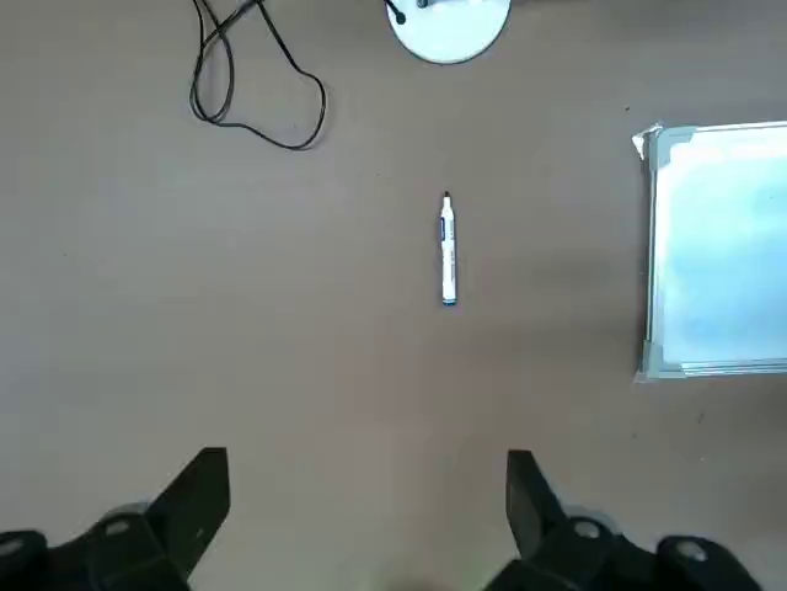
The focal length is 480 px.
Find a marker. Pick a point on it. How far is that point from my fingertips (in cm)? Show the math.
Where the fingertips would meet: pixel (370, 457), depth: about 15.6 cm
Marker: pixel (446, 212), depth: about 57.0 cm
Ahead = object depth - fingertip depth = 57.0 - 15.6 = 41.4 cm
Right of the fingertips: about 7.0 cm
Down from the fingertips: about -15.8 cm
Straight-line distance = sqrt(ahead^2 + right^2 + down^2) = sqrt(41.4^2 + 7.0^2 + (-15.8)^2) = 44.9 cm
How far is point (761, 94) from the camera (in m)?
0.534
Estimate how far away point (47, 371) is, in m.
0.636
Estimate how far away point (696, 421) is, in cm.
59.9
